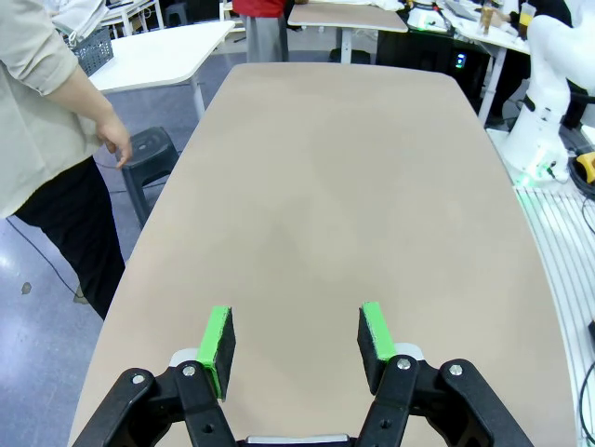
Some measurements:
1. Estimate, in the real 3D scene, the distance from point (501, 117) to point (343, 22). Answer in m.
1.65 m
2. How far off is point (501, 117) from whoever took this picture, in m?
2.25 m
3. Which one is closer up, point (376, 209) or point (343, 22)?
Point (376, 209)
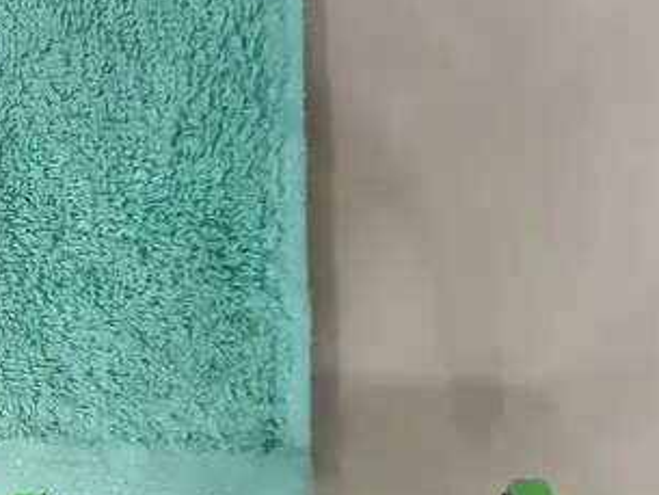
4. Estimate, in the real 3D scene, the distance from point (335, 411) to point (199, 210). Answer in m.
0.05 m
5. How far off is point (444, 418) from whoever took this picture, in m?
0.16 m
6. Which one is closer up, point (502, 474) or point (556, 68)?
Point (556, 68)
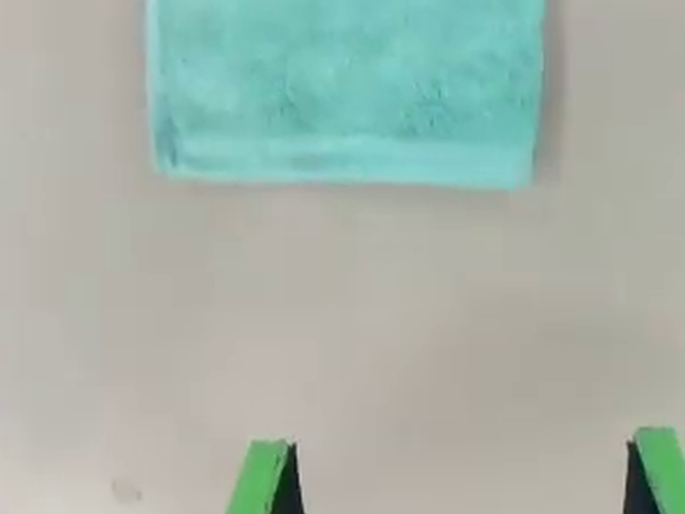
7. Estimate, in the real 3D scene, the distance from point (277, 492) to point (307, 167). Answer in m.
0.26 m
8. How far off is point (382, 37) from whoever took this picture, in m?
0.35 m
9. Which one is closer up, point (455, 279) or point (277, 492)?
Point (277, 492)
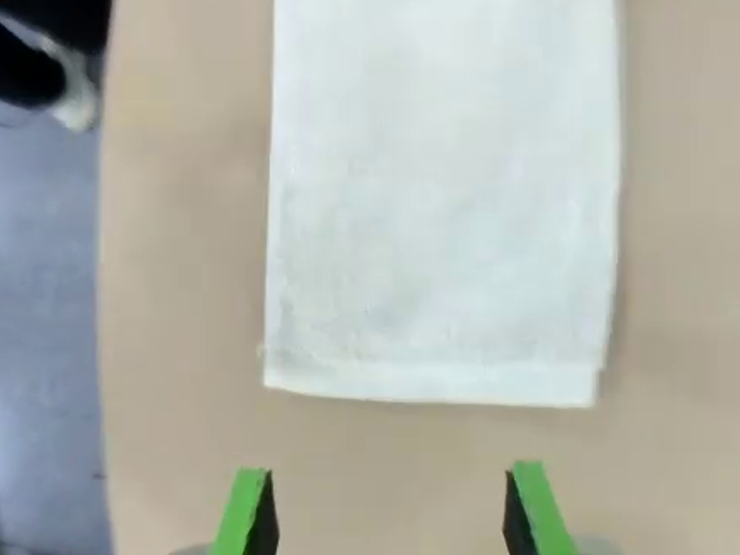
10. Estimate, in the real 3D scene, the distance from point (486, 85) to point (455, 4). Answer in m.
0.05 m
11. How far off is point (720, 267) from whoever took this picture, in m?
0.28 m
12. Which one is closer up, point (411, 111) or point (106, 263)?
Point (411, 111)
